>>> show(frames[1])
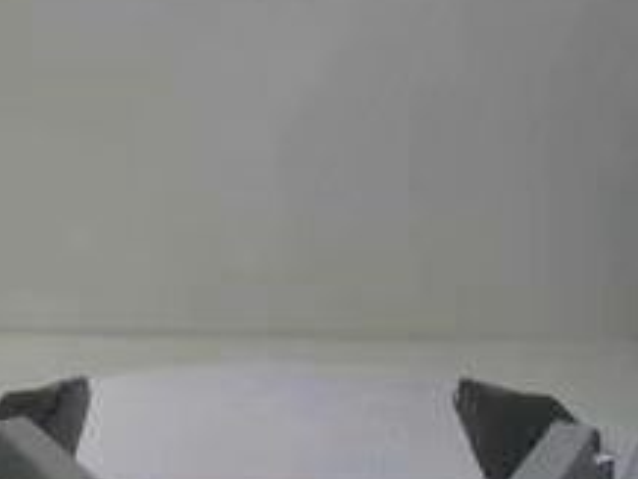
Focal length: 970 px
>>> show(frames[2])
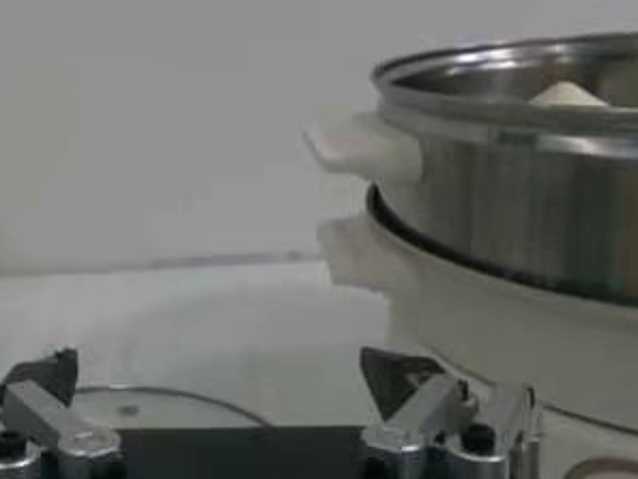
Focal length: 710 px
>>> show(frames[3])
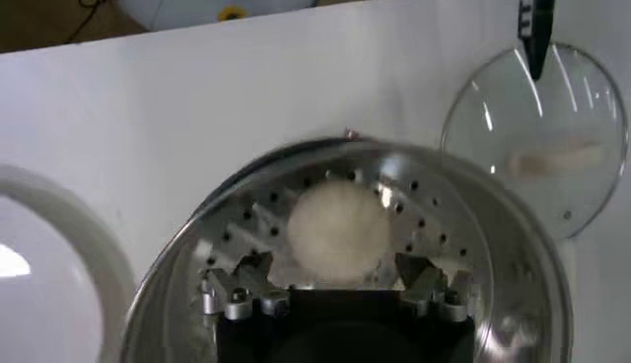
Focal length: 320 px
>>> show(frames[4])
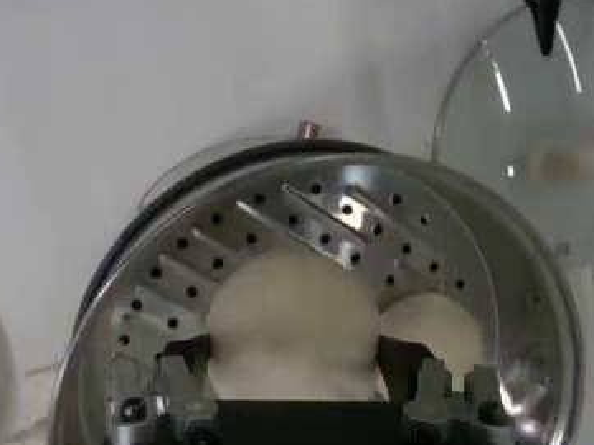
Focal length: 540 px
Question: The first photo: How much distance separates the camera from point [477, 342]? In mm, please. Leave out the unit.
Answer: 729

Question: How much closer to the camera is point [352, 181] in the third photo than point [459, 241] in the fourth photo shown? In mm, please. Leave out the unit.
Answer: 111

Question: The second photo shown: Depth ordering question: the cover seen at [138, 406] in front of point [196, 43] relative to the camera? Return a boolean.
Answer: True

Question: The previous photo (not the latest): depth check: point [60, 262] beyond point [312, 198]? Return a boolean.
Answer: True

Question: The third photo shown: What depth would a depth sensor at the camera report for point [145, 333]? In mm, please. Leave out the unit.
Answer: 190

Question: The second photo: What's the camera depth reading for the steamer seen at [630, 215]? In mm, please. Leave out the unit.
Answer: 271

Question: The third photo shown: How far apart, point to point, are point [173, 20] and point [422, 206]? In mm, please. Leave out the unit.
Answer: 792

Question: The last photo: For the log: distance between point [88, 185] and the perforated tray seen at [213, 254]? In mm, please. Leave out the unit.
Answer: 169

